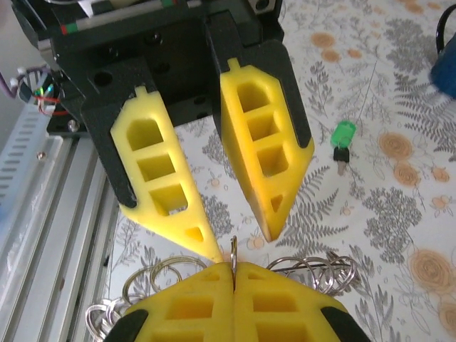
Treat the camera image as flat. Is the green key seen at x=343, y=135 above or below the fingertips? above
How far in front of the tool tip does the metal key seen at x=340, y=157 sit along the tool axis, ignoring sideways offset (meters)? 0.231 m
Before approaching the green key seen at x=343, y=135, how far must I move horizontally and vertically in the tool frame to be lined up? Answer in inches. right: 5.4 in, down: 1.2 in
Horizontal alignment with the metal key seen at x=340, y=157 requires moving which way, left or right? right
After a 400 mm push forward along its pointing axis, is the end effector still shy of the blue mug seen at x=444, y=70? no
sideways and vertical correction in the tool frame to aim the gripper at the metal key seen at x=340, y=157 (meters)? right: 0.131 m, down: 0.051 m
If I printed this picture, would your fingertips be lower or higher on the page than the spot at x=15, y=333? higher
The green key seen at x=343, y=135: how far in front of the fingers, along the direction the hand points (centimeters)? 25.1 cm
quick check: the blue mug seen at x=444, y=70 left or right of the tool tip right
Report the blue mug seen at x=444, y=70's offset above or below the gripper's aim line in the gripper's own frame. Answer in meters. up: 0.037 m
